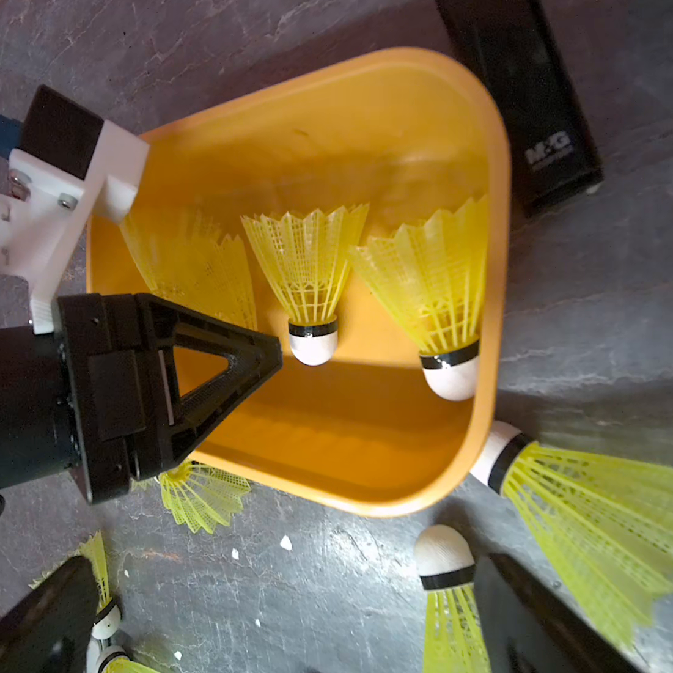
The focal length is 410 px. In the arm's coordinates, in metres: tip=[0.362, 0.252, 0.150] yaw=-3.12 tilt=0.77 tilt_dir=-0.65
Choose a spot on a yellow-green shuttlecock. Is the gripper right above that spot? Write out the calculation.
Yellow-green shuttlecock: pixel (297, 246)
Where the gripper would land: (402, 493)
Error right in the image ≈ -0.059 m
Error up in the image ≈ 0.094 m
Image right, in the arm's axes = (cos(yaw), sin(yaw)) = (cos(-3.12), sin(-3.12)) = (-1.000, -0.022)
Image up, in the arm's axes = (-sin(yaw), cos(yaw)) = (0.022, -1.000)
Move = error right * image right + error up * image up = -0.059 * (-1.000, -0.022) + 0.094 * (0.022, -1.000) = (0.061, -0.093) m
Goal = tip + move = (0.362, 0.252) + (0.061, -0.093) = (0.423, 0.159) m
Distance to move = sqrt(0.061^2 + (-0.093)^2) = 0.111 m
Lined up (within 0.02 m)? 0.111 >= 0.02, so no
